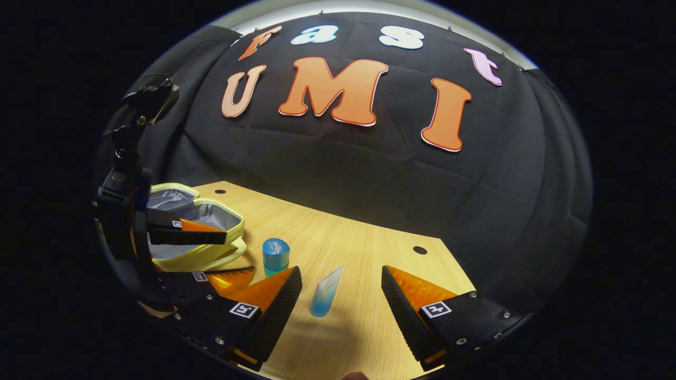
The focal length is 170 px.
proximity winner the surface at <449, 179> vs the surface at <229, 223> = the surface at <229, 223>
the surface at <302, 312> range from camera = 21.4 cm
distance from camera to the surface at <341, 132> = 52.8 cm
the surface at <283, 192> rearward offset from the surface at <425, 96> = 26.2 cm
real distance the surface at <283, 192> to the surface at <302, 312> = 54.6 cm
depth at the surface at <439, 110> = 42.0 cm
